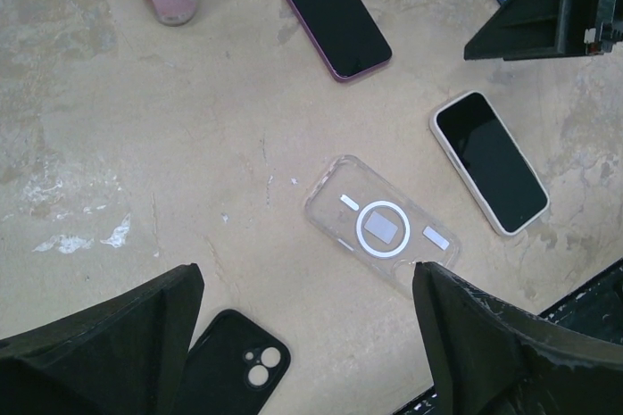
Input: Is a small leftward camera yaw a good way to centre the phone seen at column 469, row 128?
Output: no
Input: In a Ken Burns effect going from the small pink bottle seen at column 177, row 14 to the phone, does the view drift left or right?
Output: right
Input: With pixel rows counted downward from the top edge, which has the smaller row number, the small pink bottle seen at column 177, row 14 or the phone?
Output: the small pink bottle
Input: If the image is split into two equal columns numbered 0 and 1 from the right, which holds the small pink bottle seen at column 177, row 14, column 1 or column 0?
Output: column 1
